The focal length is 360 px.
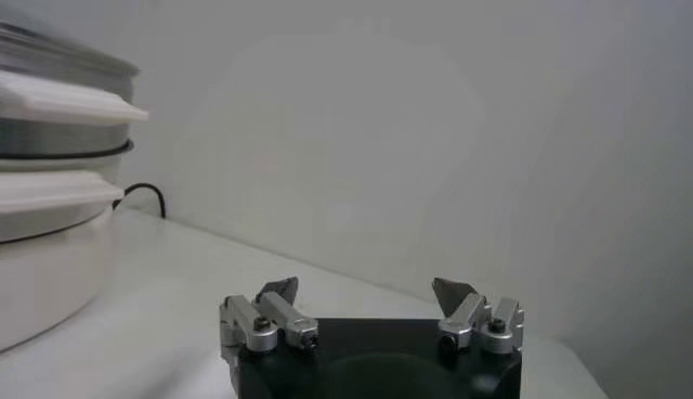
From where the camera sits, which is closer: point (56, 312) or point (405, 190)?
point (56, 312)

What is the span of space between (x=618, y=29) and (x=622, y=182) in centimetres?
18.1

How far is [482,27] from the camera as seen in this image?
17.46 inches

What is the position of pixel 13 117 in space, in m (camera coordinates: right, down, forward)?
(-0.202, -0.050, 0.211)

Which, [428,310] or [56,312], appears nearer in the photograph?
[56,312]

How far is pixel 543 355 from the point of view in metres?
0.442

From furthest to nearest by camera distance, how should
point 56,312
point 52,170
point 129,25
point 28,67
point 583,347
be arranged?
point 129,25, point 583,347, point 56,312, point 52,170, point 28,67

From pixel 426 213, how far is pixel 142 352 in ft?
1.188

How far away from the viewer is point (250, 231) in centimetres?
56.0

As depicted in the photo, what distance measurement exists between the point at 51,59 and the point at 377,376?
268 millimetres

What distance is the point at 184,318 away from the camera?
349 millimetres

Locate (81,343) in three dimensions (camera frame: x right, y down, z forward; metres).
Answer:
(-0.220, 0.116, 0.287)

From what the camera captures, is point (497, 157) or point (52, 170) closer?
point (52, 170)

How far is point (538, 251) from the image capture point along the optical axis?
0.472m

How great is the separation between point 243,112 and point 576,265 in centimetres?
51.3

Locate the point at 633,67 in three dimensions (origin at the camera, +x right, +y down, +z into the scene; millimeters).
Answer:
(335, -157, 415)

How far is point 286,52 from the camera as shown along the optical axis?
0.503 metres

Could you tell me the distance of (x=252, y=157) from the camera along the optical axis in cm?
53.7

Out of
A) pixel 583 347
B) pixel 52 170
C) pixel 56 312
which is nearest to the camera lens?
pixel 52 170

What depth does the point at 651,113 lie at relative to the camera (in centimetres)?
41.9

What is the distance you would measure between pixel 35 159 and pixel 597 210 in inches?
22.22

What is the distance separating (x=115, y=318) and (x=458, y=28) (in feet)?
1.638

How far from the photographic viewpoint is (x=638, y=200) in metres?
0.437
